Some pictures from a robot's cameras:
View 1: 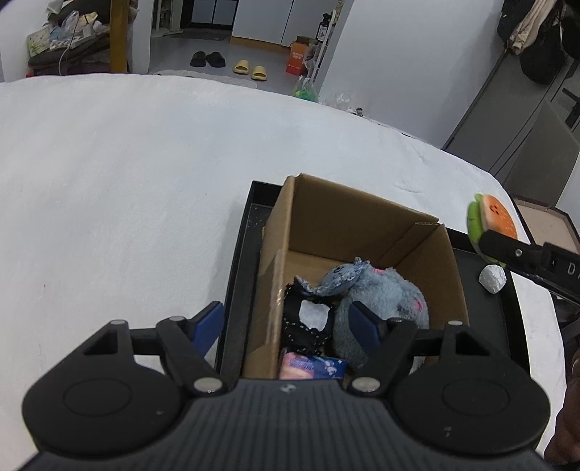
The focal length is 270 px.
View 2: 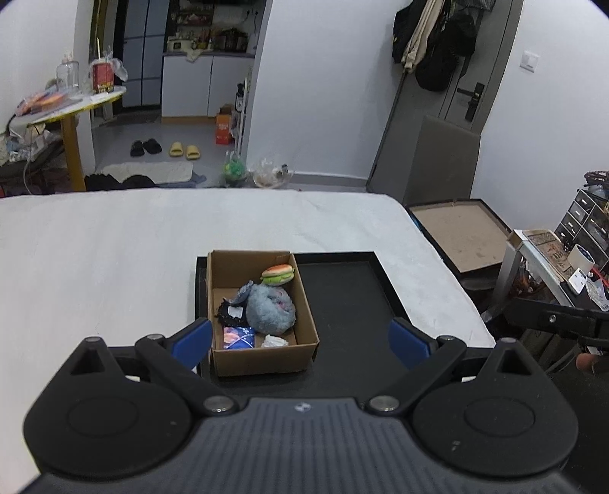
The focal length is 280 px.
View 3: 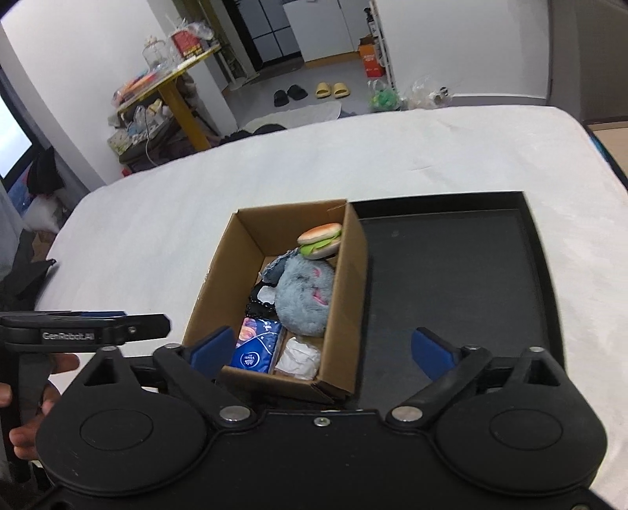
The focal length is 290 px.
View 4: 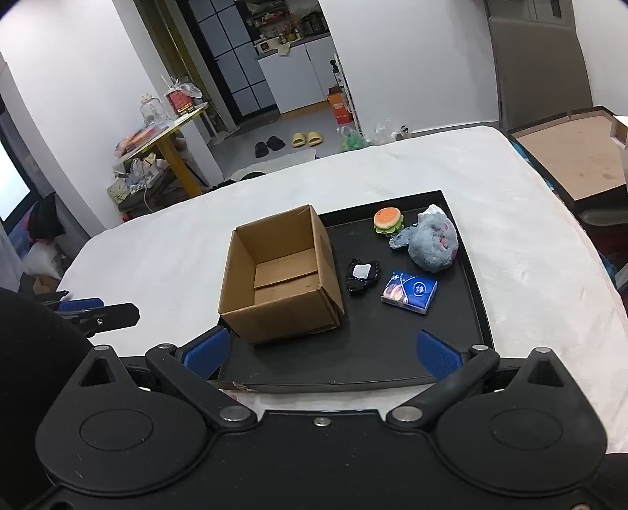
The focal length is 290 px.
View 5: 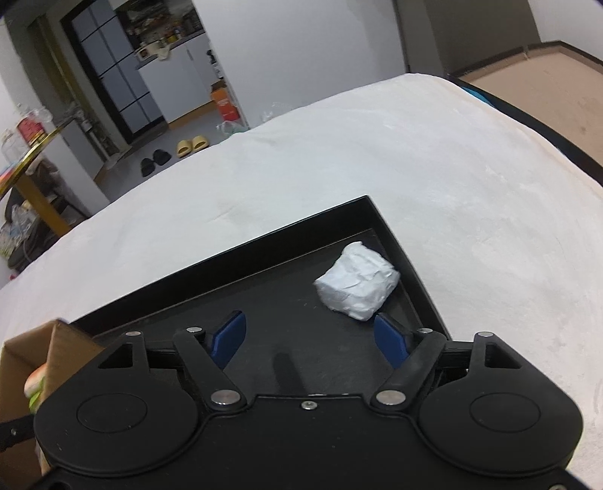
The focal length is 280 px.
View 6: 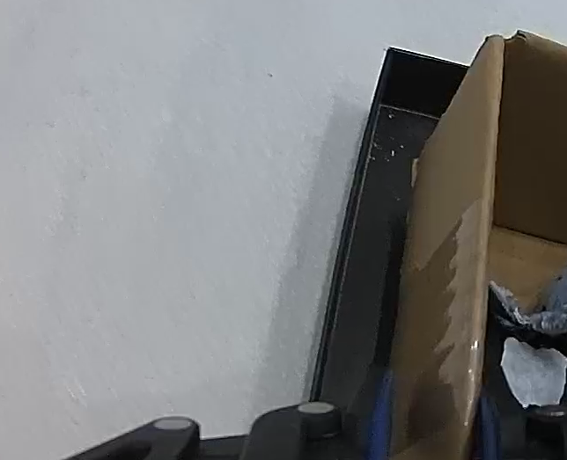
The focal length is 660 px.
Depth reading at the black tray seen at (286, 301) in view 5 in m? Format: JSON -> {"estimate_m": 0.204}
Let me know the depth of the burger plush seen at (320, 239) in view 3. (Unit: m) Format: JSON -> {"estimate_m": 0.293}
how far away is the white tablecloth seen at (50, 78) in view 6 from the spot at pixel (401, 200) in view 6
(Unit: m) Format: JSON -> {"estimate_m": 0.179}
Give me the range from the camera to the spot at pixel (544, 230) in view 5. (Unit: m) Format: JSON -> {"estimate_m": 0.170}
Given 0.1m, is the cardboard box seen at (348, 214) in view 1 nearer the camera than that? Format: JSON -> {"estimate": false}
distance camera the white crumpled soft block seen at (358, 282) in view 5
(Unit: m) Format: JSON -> {"estimate_m": 0.165}
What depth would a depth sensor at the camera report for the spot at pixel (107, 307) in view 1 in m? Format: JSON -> {"estimate_m": 0.203}
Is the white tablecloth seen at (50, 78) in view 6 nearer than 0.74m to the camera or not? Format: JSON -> {"estimate": true}
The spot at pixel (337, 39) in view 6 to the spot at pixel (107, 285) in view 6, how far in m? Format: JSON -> {"estimate_m": 0.181}
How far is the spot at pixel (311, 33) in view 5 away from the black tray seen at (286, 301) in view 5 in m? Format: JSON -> {"estimate_m": 1.337}
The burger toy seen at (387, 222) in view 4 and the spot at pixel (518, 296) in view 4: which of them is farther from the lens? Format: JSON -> {"estimate": "burger toy seen at (387, 222) in view 4"}
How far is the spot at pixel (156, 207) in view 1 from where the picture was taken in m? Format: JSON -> {"estimate_m": 0.281}
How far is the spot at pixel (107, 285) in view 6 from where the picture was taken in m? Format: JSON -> {"estimate_m": 0.249}
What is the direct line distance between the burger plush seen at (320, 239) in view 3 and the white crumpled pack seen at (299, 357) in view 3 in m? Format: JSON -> {"estimate_m": 0.122}
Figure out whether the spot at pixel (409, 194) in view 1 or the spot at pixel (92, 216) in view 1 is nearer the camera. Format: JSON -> {"estimate": "spot at pixel (92, 216) in view 1"}
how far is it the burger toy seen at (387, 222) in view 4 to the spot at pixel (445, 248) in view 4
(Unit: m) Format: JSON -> {"estimate_m": 0.127}
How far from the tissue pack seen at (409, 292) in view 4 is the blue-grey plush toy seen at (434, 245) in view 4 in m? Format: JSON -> {"estimate_m": 0.079}
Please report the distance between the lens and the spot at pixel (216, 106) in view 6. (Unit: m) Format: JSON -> {"estimate_m": 0.305}
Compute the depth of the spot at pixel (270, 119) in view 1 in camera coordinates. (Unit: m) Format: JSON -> {"estimate_m": 0.452}
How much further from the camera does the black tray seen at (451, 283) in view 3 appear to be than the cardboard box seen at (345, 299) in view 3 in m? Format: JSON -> {"estimate_m": 0.048}
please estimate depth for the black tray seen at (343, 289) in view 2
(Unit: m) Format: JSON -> {"estimate_m": 0.611}
